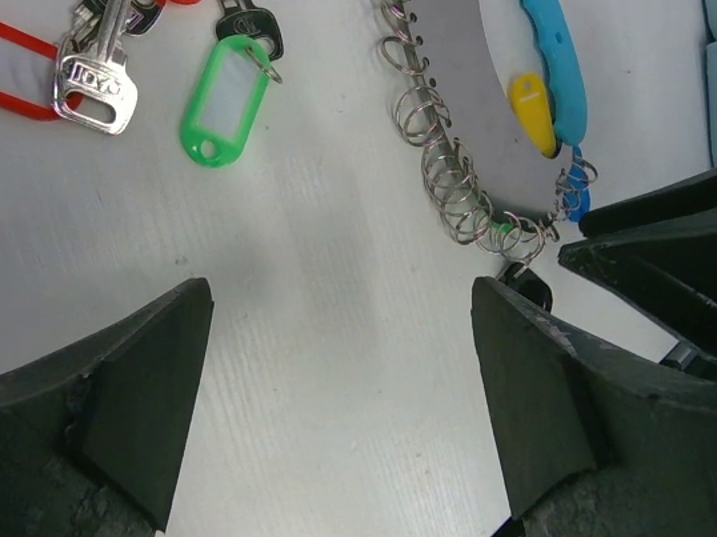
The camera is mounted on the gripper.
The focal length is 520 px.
> What sign is the black-headed key at (245, 19)'s horizontal offset from centre if rightward counts as positive, positive or negative?
negative
> If a spotlight sweeping sideways lit the silver key at (91, 72) first and then the green tag at (221, 112), which way was it moving, left or right?
right
> Trading the positions of the silver key at (91, 72) and the green tag at (221, 112), which of them, the green tag at (221, 112) or the silver key at (91, 72), moves to the right?
the silver key
> After a quarter turn clockwise of the image, which of the green tag at (221, 112) or the black-headed key at (245, 19) lies closer to the left edge?
the green tag
